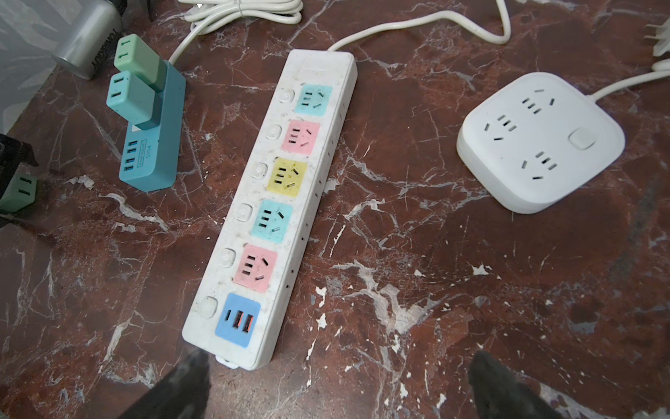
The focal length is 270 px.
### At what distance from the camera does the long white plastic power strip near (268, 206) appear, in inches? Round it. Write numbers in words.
Ten inches

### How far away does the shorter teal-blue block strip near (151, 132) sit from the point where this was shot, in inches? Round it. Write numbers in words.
Thirteen inches

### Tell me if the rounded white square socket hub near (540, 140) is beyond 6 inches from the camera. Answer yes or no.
Yes

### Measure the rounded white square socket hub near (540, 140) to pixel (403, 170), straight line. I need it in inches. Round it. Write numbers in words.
Four inches

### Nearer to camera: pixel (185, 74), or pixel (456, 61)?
Pixel (456, 61)

